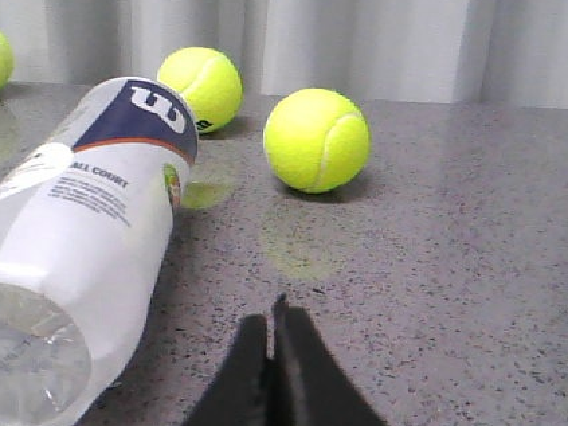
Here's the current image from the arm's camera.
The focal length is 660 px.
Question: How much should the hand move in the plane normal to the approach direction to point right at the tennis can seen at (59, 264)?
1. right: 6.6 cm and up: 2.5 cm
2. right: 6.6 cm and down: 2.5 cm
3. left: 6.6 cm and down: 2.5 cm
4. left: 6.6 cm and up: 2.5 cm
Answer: 3

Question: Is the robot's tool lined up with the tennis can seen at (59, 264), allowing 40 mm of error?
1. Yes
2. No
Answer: 2

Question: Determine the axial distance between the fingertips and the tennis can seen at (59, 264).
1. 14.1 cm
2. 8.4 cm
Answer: 2

